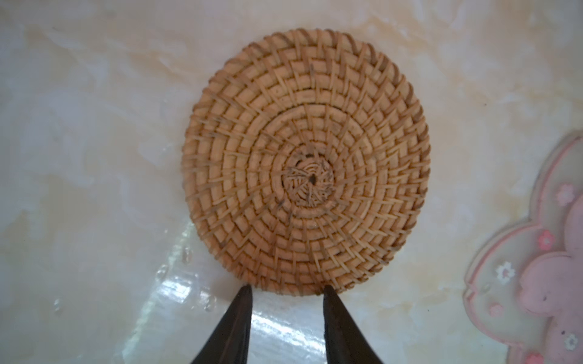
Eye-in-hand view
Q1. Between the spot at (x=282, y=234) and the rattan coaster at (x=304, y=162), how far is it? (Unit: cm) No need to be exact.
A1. distance from the rattan coaster at (x=304, y=162) to the spot at (x=282, y=234) is roughly 3 cm

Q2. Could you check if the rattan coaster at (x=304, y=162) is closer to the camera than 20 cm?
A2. Yes

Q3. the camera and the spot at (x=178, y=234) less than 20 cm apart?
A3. Yes

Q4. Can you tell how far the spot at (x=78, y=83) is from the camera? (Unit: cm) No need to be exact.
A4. The depth of the spot at (x=78, y=83) is 8 cm.

